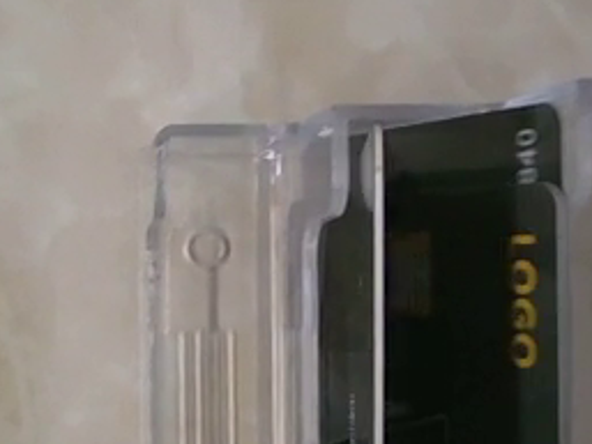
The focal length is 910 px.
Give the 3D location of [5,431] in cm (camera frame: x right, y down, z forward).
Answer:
(-5.1, 3.7, 16.5)

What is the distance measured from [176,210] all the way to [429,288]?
0.07 m

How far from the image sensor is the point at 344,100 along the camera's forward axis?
0.17 meters

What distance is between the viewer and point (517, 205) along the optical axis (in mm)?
102

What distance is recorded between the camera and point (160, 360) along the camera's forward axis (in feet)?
0.55

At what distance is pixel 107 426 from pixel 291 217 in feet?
0.17

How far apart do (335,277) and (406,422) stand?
0.91 inches

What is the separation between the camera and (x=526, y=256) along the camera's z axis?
0.10 meters

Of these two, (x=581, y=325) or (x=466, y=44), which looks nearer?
(x=581, y=325)

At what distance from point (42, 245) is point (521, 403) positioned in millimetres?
98

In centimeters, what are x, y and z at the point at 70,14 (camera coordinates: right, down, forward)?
(-4.0, -3.7, 16.7)

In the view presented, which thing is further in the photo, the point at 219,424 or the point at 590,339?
the point at 219,424

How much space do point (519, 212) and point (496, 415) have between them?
2.4 centimetres

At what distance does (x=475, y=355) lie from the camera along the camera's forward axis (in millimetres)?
107

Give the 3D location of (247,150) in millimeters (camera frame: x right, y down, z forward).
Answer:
(-9, -13, 168)

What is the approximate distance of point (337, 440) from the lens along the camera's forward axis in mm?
128

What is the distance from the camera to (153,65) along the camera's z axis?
168 millimetres

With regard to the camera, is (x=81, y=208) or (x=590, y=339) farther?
(x=81, y=208)

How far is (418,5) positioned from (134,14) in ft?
0.17

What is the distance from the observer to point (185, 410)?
6.57 inches

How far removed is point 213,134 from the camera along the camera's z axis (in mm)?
168
